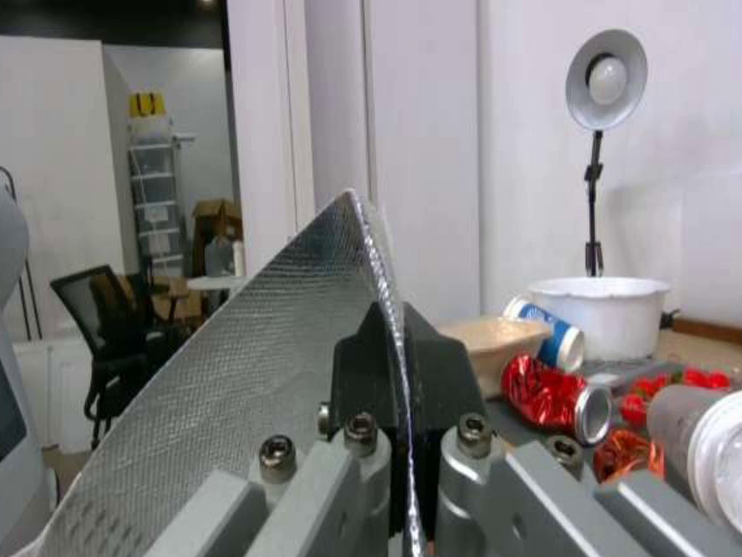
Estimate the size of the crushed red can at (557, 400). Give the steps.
Physical span ~ 13.0 cm
Edges: (502, 379), (609, 421)
Span in pixels = sqrt((609 - 502)**2 + (421 - 379)**2) = 115 px
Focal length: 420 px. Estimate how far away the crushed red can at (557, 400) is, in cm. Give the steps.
Depth = focal length * physical span / span in pixels = 420 * 13.0 / 115 = 47.5 cm
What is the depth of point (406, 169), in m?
1.431
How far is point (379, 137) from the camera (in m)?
1.392
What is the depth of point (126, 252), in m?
3.502
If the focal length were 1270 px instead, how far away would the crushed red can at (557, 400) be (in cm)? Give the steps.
Depth = focal length * physical span / span in pixels = 1270 * 13.0 / 115 = 143.6 cm
